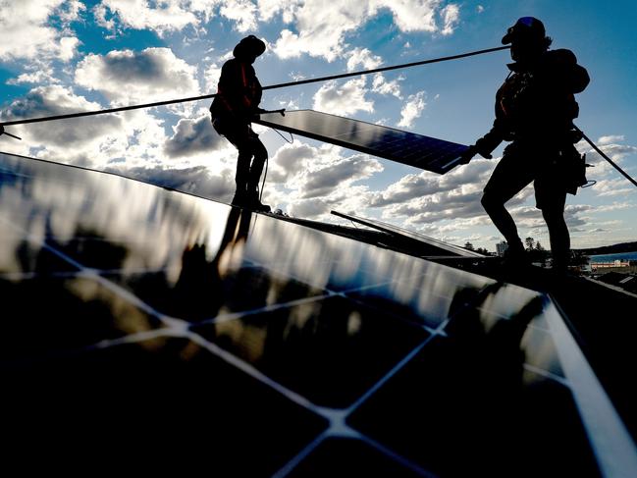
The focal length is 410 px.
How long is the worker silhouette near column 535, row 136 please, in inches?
68.1 in
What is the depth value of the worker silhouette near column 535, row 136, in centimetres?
290.2 cm
